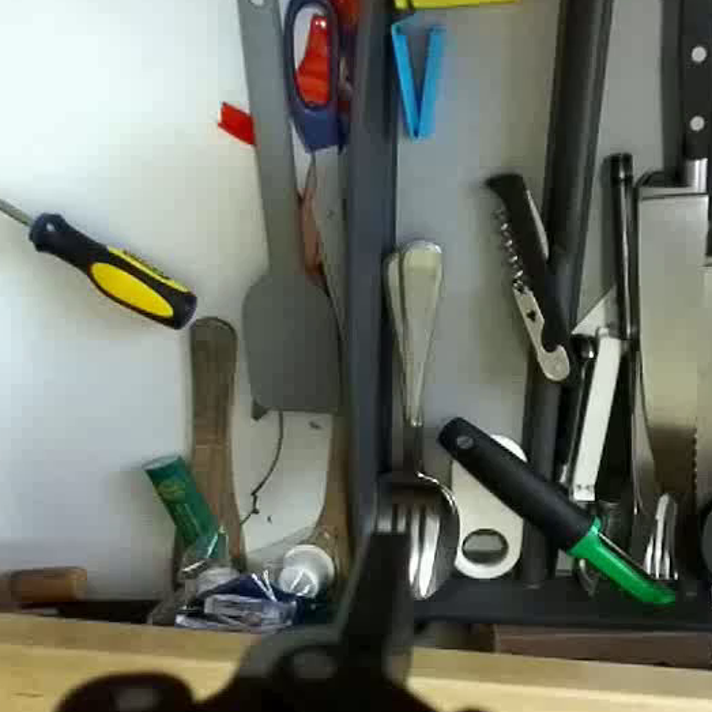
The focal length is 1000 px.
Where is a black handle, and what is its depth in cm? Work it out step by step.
Pixel: (500, 471)
Opposite edges: (445, 424), (582, 538)
Apparent size = sqrt((582 - 445)**2 + (538 - 424)**2) = 178 px
Physical size ~ 10.9 cm
Distance = focal length * physical size / apparent size = 1000 * 10.9 / 178 = 61.2 cm
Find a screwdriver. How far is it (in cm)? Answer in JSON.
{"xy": [125, 278], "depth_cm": 55.8}
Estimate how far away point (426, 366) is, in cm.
57.9
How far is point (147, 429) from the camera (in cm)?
62.5
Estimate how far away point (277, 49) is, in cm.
50.3
